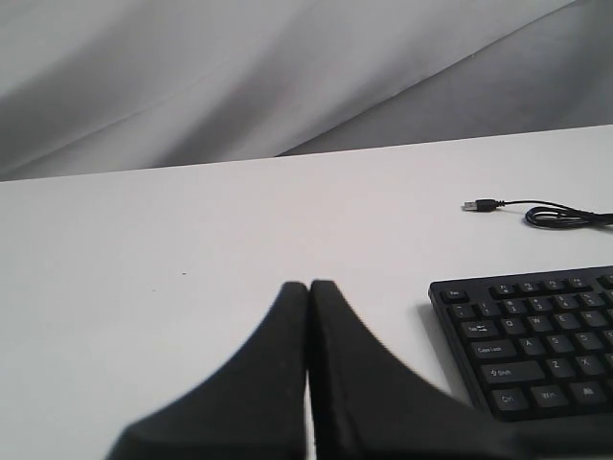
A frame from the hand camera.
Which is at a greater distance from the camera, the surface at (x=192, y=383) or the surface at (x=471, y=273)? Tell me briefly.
The surface at (x=471, y=273) is the farther one.

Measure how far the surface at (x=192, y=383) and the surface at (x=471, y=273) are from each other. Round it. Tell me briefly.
Around 10 in, point to point.

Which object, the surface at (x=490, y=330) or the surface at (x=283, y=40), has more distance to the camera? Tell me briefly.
The surface at (x=283, y=40) is more distant.

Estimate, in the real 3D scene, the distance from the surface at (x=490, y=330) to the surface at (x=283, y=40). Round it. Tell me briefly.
Somewhere around 22 in.

